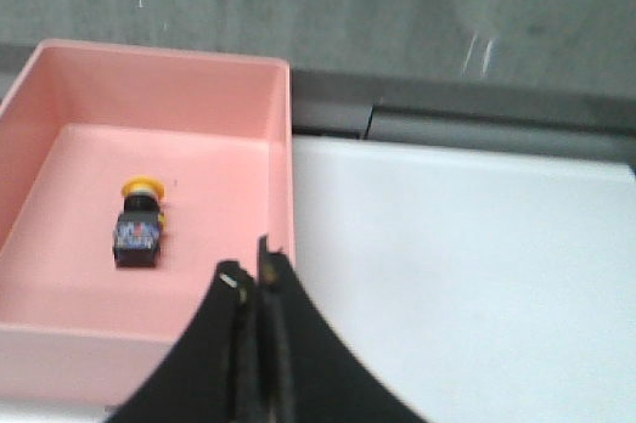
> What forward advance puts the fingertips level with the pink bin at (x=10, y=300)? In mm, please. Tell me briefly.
289 millimetres or so.
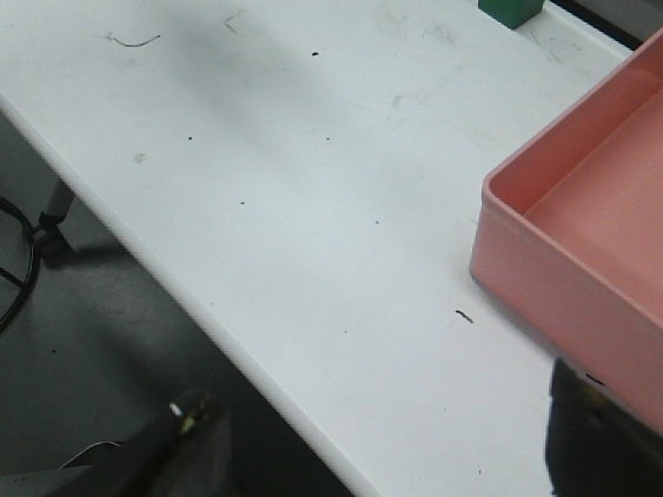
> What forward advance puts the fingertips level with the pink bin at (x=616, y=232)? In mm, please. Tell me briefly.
342 millimetres or so.
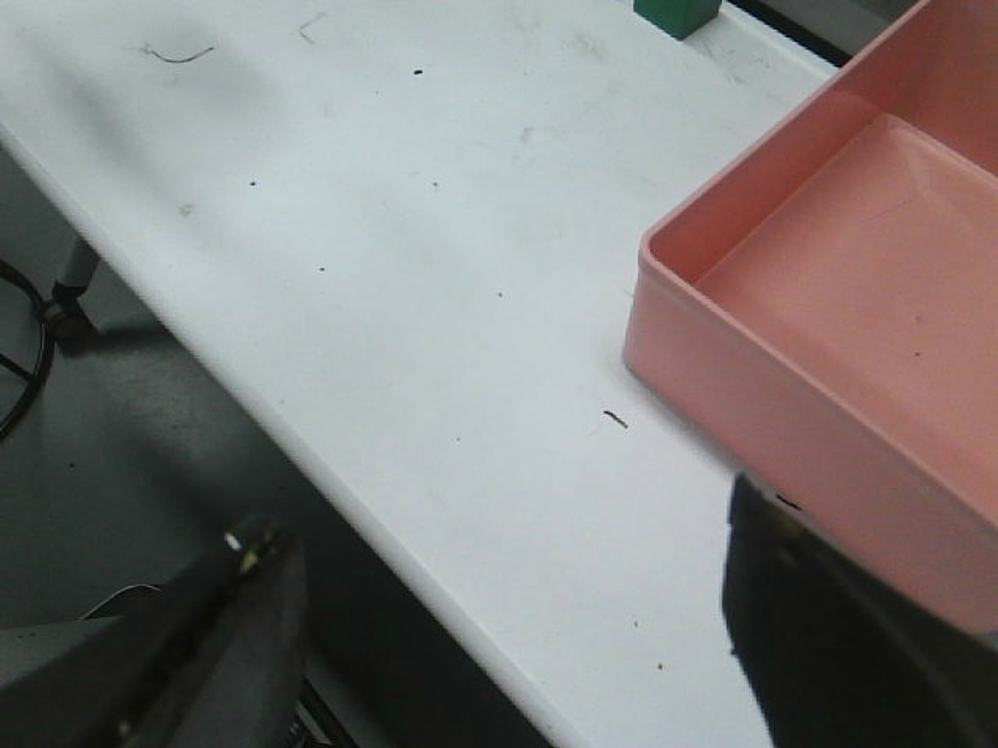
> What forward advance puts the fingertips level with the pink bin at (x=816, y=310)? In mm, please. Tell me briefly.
342 millimetres or so.
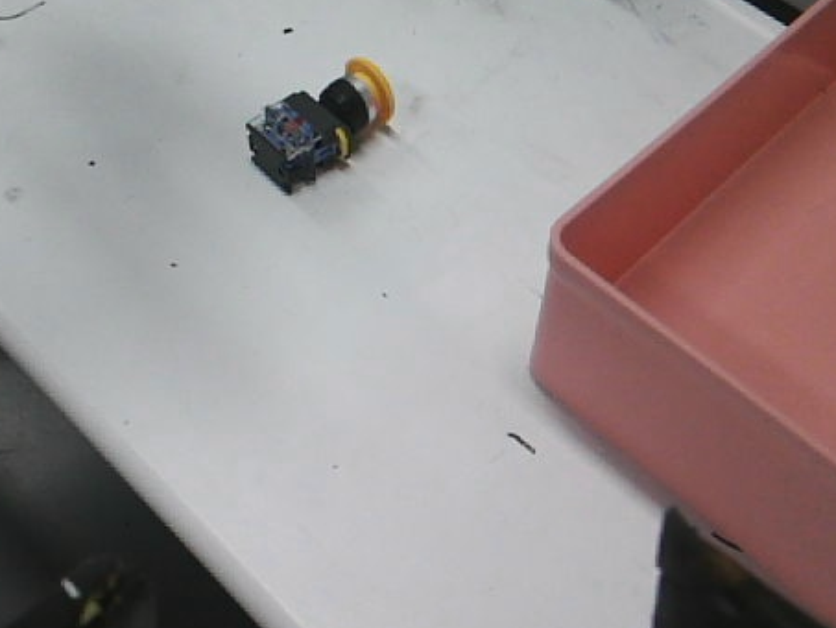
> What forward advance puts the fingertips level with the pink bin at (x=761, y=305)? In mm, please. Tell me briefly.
344 millimetres or so.
